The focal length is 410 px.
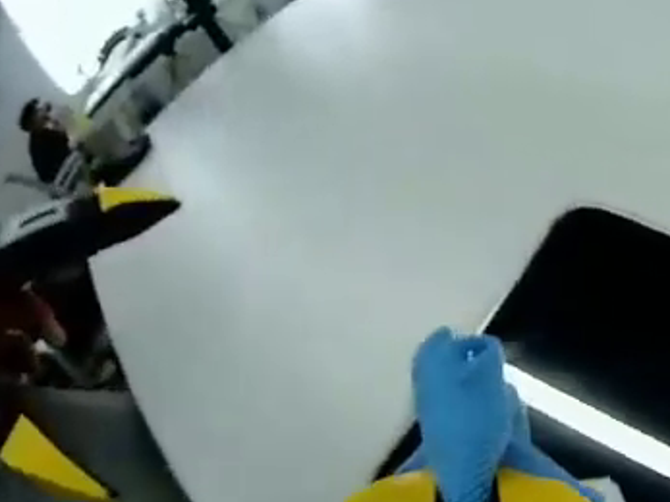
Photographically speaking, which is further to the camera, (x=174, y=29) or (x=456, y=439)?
(x=174, y=29)

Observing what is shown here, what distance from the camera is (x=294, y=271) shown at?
0.742 ft

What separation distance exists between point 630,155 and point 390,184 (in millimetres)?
132

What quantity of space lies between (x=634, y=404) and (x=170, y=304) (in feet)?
0.91

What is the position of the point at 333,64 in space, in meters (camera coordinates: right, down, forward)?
(-0.011, -0.184, 0.379)

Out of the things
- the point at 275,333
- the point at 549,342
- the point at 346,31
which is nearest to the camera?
the point at 549,342

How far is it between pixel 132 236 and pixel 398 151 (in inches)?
6.67

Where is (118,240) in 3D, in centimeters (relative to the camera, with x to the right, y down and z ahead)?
(-13.1, -0.9, 22.0)

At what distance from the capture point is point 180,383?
22.6 cm

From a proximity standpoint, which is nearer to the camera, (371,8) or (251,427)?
(251,427)

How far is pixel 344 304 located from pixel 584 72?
0.691 ft

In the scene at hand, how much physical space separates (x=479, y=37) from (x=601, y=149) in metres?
0.17

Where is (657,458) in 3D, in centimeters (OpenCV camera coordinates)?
(9.8, 6.6, 8.6)

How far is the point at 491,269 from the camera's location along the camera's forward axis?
0.544 feet

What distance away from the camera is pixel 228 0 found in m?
3.87

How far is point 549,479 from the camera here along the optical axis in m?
0.08

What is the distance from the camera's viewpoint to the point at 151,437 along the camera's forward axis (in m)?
0.22

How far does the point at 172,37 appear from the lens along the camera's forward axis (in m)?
0.77

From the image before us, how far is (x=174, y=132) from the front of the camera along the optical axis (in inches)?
20.19

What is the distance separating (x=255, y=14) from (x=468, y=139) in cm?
477.1

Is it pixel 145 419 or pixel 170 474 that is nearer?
pixel 170 474

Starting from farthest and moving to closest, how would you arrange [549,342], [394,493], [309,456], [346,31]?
[346,31]
[309,456]
[549,342]
[394,493]

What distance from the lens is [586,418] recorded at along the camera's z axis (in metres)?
0.11
